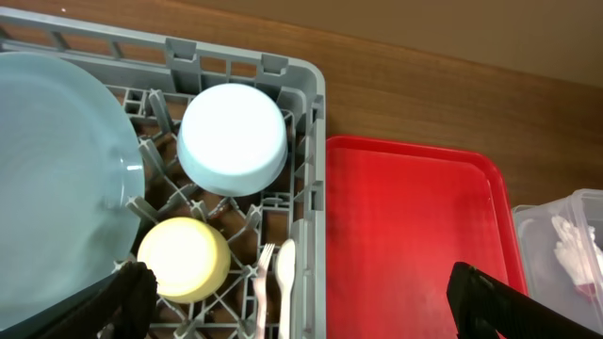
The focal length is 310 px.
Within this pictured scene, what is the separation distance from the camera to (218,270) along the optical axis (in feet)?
0.779

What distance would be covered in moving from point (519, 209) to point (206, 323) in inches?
17.56

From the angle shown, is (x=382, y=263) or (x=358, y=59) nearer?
(x=382, y=263)

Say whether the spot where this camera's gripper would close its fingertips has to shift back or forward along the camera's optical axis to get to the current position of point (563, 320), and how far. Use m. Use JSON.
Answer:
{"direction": "back", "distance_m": 0.035}

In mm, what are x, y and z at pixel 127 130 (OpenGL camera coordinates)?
(-168, 38, -292)

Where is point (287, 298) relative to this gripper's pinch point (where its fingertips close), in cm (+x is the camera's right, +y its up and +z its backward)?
(-1.3, -9.6, -21.4)

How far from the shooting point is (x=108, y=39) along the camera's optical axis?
0.295 metres

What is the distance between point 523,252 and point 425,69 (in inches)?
12.20

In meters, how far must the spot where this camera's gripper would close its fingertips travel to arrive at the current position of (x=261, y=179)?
0.207

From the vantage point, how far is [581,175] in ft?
1.673

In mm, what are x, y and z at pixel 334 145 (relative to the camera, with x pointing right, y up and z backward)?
(44, 33, -407)

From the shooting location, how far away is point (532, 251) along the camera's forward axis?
40.3cm

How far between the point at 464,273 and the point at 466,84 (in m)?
0.518

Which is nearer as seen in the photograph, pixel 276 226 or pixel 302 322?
pixel 302 322

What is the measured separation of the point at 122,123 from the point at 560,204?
0.499 m

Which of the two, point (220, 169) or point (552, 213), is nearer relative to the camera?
point (220, 169)

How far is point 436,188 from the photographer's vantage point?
0.430m

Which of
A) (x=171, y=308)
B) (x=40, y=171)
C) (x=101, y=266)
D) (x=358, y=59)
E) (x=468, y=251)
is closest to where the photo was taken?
(x=40, y=171)

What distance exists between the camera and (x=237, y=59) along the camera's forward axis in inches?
12.60

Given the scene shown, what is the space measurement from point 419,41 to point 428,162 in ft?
0.672

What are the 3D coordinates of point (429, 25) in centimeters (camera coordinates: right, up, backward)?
(19.4, 22.0, -46.3)

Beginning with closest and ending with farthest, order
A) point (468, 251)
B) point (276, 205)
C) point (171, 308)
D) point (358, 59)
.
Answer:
point (171, 308) → point (276, 205) → point (468, 251) → point (358, 59)

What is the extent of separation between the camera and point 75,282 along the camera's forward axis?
0.817 ft

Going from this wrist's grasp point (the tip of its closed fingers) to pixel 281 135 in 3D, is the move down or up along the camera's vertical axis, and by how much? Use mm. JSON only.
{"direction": "up", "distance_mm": 68}

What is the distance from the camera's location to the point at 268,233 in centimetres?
35.6

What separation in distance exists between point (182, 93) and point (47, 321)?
0.356 meters

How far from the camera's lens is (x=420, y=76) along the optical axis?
49.3 cm
